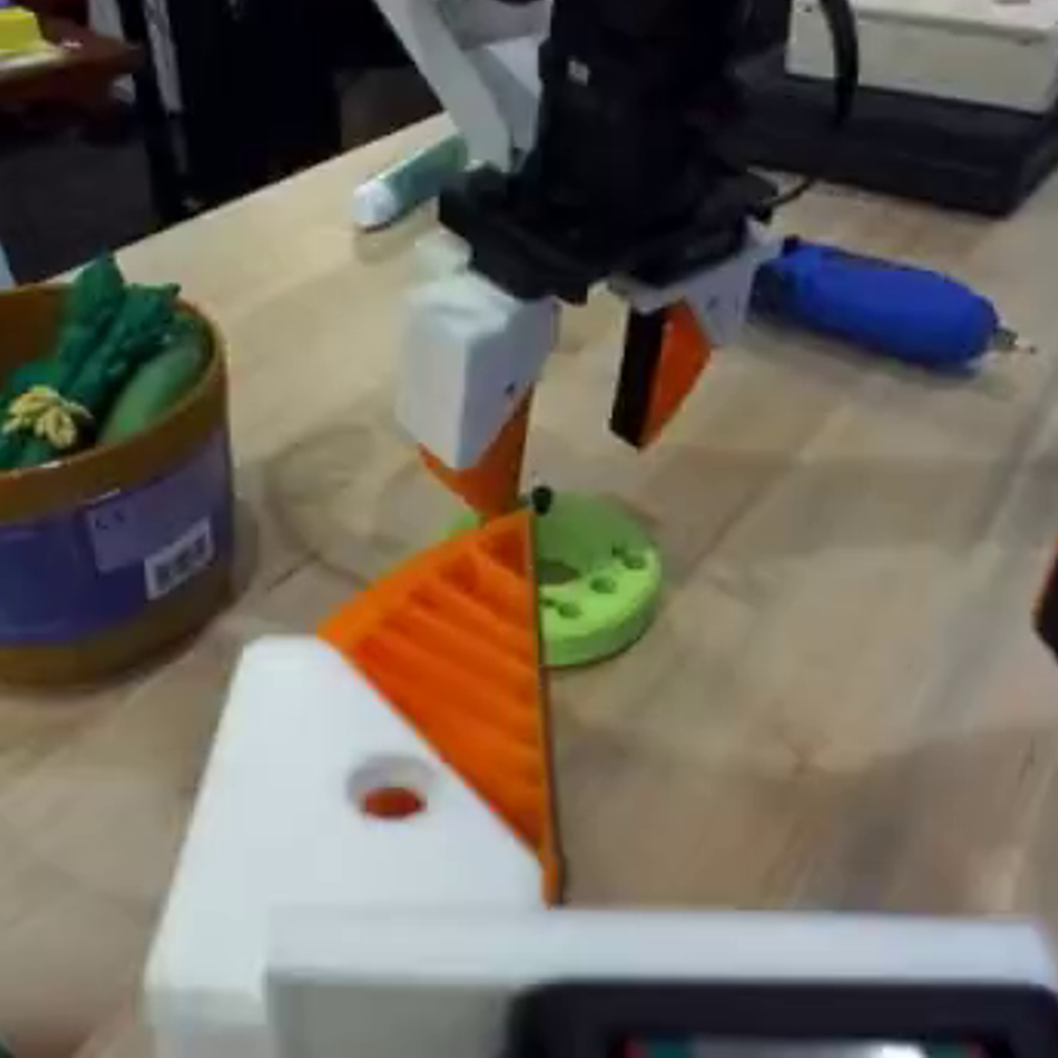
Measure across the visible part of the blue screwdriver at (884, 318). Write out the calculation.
True size ≈ 4.7 cm
Edge pixels: (874, 353), (902, 265)
Apparent size = √((902 − 874)² + (353 − 265)²) = 92 px
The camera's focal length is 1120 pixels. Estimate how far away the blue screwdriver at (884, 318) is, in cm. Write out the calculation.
Depth = focal length × true size / apparent size = 1120 × 4.7 / 92 = 57.2 cm
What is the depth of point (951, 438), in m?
0.533
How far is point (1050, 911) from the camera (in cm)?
32.7
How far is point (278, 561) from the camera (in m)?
0.461
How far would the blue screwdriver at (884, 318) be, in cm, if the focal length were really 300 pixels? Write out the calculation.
Depth = focal length × true size / apparent size = 300 × 4.7 / 92 = 15.3 cm
